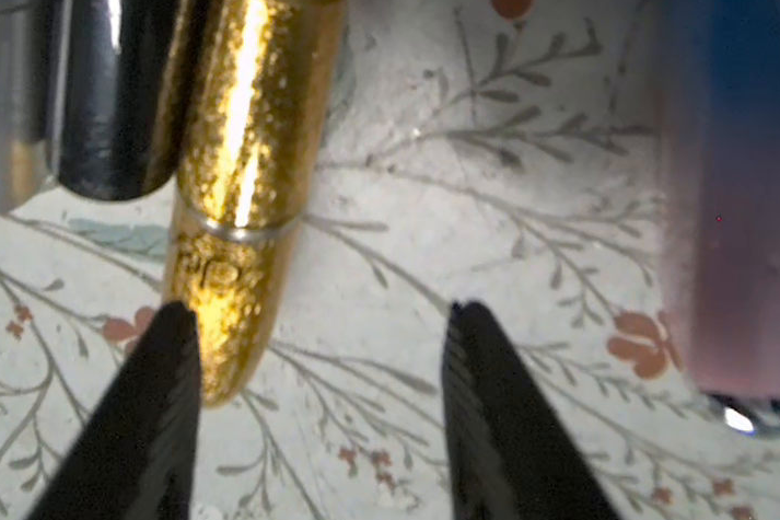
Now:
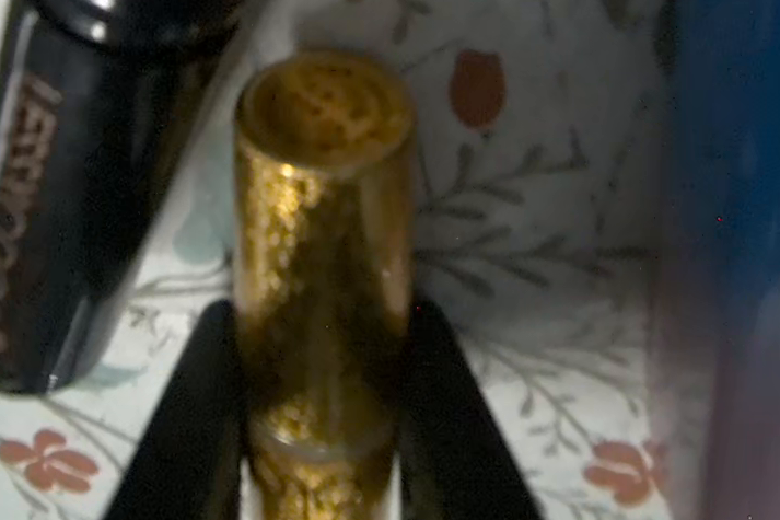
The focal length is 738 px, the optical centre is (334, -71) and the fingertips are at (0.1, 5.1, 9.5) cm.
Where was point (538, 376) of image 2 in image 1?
[565, 248]
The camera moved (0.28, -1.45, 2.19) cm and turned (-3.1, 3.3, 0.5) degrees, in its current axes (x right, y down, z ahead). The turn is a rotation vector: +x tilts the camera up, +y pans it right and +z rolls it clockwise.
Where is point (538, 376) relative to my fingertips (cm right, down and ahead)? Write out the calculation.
Same point in image 1: (565, 248)
Lens distortion: small
Corrected for the turn = (565, 248) rotated by (3.1, -3.3, -0.5) degrees = (517, 195)
Disparity in y = 195 - 376 = -181 px
Pixels from centre = 195 - (-71) = 266 px
Depth = (focal length · move down - pixels from centre · move ahead) / disparity = (738 · (-1.45) - 266 · 2.19) / (-181) = (-1070.1 - 582.54) / (-181) = -1652.64 / (-181) = 9.1 cm
Right of the camera ≈ 2.5 cm
Down from the camera ≈ 5.2 cm
From the fingertips = (right, down, depth) - fingertips = (2.5, 5.2, 9.1) - (0.1, 5.1, 9.5) = (2.4, 0.1, -0.4) cm
Is that point where the fingertips would close? maybe
